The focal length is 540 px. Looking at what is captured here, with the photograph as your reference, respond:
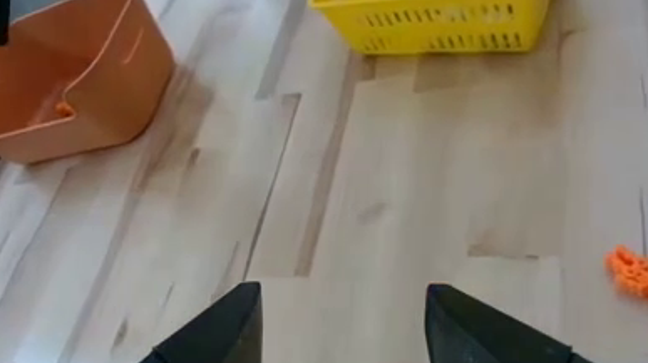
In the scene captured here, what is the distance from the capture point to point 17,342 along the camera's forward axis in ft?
1.24

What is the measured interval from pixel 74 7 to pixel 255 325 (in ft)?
1.68

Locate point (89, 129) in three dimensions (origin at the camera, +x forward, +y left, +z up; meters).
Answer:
(0.444, 0.196, 0.043)

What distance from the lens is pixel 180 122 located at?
456 millimetres

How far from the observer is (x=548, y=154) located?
295 mm

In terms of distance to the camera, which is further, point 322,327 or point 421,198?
point 421,198

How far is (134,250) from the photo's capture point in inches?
15.05

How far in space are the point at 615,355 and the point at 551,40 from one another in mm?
197

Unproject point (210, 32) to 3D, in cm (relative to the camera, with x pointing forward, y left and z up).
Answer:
(52.5, 11.1, 14.3)

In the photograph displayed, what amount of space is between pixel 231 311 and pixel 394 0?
29.0 cm

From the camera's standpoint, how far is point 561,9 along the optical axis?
0.36 meters

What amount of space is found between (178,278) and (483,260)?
0.632ft

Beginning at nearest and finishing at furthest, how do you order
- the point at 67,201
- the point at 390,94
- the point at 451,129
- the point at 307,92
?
the point at 451,129, the point at 390,94, the point at 307,92, the point at 67,201

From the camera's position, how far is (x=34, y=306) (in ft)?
1.28

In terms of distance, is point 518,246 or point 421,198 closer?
point 518,246

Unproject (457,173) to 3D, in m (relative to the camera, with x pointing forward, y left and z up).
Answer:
(0.312, -0.075, 0.004)

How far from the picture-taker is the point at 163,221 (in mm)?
389

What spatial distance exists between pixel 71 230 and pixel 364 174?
0.825ft

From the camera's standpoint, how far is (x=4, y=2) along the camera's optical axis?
1.349ft

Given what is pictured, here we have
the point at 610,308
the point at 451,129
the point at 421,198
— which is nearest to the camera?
the point at 610,308

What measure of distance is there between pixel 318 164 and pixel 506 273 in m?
0.14

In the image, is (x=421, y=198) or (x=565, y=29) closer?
(x=421, y=198)

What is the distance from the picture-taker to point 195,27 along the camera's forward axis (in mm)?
545
